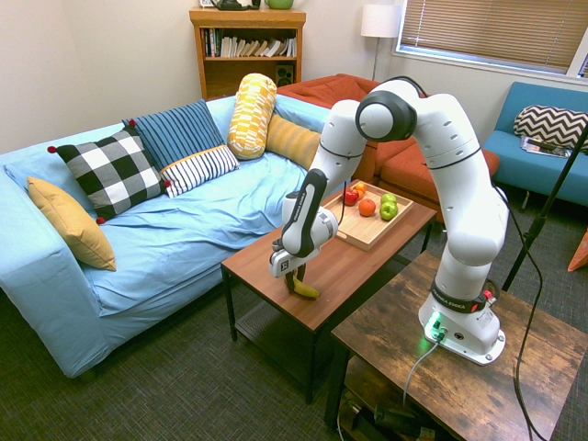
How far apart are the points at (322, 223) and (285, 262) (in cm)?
20.2
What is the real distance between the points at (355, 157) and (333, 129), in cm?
8.9
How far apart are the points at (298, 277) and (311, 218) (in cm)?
35.6
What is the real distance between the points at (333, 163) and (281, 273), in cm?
40.9
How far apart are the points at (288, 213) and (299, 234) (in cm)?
12.0
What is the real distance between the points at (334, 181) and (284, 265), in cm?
35.1
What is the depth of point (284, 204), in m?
1.06
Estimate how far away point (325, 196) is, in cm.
90.1
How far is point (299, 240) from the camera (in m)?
0.96
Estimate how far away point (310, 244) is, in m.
0.96
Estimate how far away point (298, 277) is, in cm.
122.4
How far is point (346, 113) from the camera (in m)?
0.83
